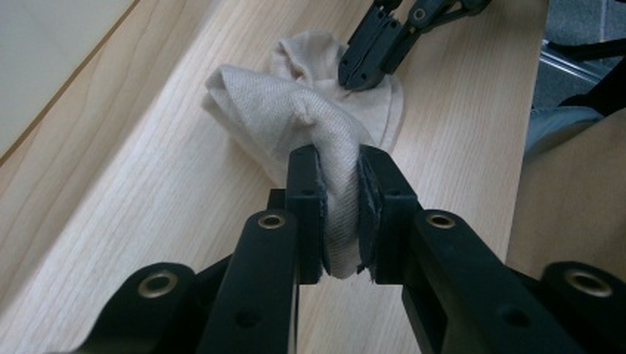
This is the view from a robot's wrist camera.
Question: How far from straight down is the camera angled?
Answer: 20 deg

